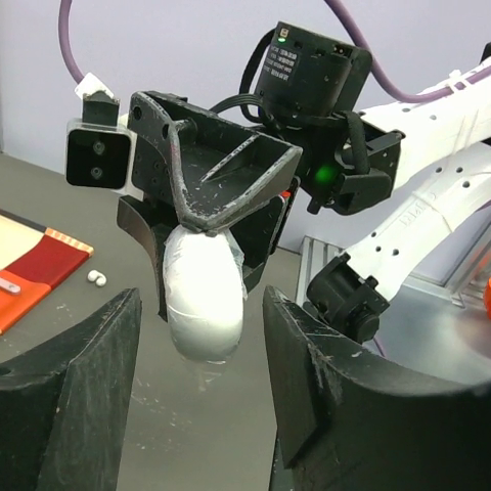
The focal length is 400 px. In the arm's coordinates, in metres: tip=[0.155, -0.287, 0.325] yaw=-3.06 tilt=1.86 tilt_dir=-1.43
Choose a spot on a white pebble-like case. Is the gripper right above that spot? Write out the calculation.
White pebble-like case: at (203, 276)
Where the gripper would land: (200, 297)
Gap right in the image ~ -0.003 m
Gap up in the image ~ -0.015 m (measured parallel to the ground, though from here the point appears above the landing spot)
Image right, in the arm's axes = (cos(yaw), sin(yaw)) = (cos(-3.06), sin(-3.06)) = (-0.997, -0.082)
Image up, in the arm's axes = (-sin(yaw), cos(yaw)) = (0.082, -0.997)
Move = gap right * image right + gap up * image up = -0.003 * (-0.997, -0.082) + (-0.015) * (0.082, -0.997) = (0.002, 0.015) m
Target = tip + move = (0.155, -0.287) + (0.002, 0.015) = (0.157, -0.272) m
Distance to move = sqrt(0.002**2 + 0.015**2) = 0.015 m
Lined up (within 0.02 m)? 0.015 < 0.02, so yes
